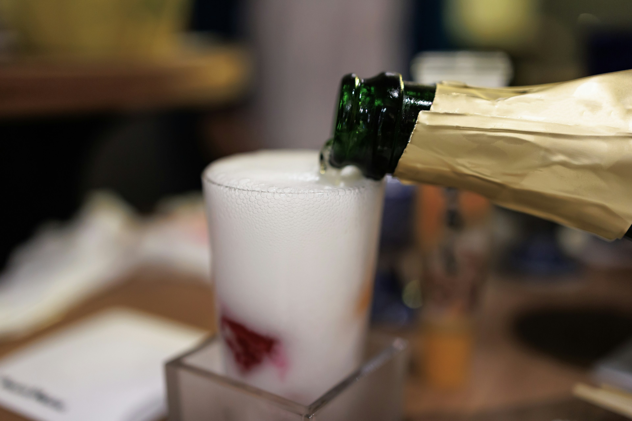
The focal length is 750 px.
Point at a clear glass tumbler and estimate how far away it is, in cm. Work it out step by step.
Location: (290, 269)
Opposite edges: (282, 152), (301, 402)
Size in pixels = sqrt((301 - 282)**2 + (402 - 152)**2) = 251 px
Real size ~ 8.8 cm
Depth = focal length * real size / size in pixels = 750 * 8.8 / 251 = 26.3 cm
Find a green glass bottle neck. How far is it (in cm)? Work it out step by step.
Location: (376, 121)
Opposite edges: (342, 167), (402, 81)
Size in pixels = sqrt((402 - 342)**2 + (167 - 81)**2) = 105 px
Real size ~ 3.5 cm
Depth = focal length * real size / size in pixels = 750 * 3.5 / 105 = 25.0 cm
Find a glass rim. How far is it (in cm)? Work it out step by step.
Location: (295, 192)
Opposite edges: (203, 184), (382, 182)
Size in pixels = sqrt((382 - 203)**2 + (184 - 182)**2) = 179 px
Real size ~ 6.1 cm
Depth = focal length * real size / size in pixels = 750 * 6.1 / 179 = 25.6 cm
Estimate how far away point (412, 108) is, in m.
0.25
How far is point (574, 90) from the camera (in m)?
0.25
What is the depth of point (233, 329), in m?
0.28
